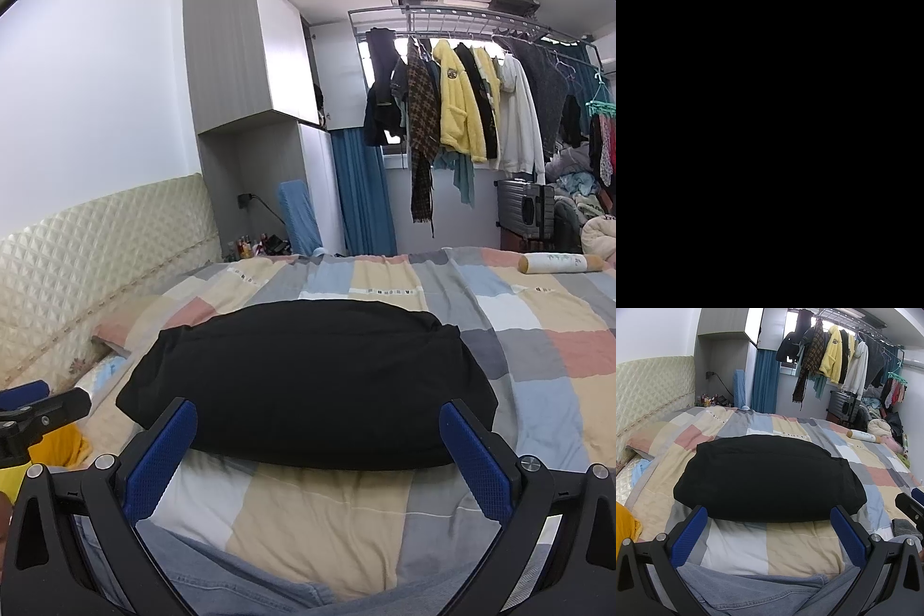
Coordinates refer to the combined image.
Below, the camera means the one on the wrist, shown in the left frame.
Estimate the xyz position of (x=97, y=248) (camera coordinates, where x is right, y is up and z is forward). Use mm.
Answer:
(-742, 212, 815)

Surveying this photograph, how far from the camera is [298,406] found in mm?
334

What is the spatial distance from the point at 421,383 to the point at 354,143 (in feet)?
7.408

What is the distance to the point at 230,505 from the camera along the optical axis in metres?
0.332

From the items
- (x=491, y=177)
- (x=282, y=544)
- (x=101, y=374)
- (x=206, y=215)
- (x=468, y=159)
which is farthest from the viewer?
(x=491, y=177)

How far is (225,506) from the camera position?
1.087 feet

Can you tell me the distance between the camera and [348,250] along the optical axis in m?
2.470

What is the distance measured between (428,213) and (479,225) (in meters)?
1.032

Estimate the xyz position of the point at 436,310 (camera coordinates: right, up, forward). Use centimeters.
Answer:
(33.7, -0.4, 71.2)

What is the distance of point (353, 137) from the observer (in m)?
2.043

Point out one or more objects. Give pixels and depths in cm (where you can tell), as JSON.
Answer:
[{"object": "clothes rack", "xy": [480, 37]}, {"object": "cream bottle", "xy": [559, 264], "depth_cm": 74.3}]

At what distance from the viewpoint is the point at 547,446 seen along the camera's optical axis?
28.8 cm

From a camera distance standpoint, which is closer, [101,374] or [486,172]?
[101,374]

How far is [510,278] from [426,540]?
836mm

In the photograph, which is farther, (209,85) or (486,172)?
(486,172)

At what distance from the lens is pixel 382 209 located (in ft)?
7.446

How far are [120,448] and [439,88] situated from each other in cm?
183.9

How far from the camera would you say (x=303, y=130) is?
4.997ft
